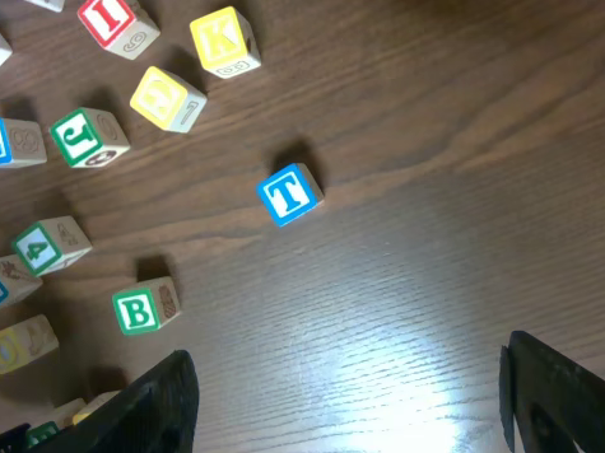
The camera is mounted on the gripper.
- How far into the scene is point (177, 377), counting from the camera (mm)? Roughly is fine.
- 89 millimeters.
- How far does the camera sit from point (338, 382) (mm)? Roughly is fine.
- 306 millimeters.
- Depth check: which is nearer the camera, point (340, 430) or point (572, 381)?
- Point (572, 381).
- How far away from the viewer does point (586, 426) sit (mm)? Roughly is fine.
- 61 millimeters.
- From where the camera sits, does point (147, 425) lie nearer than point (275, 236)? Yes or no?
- Yes.
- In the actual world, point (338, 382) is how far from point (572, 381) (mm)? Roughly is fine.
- 257 millimeters.
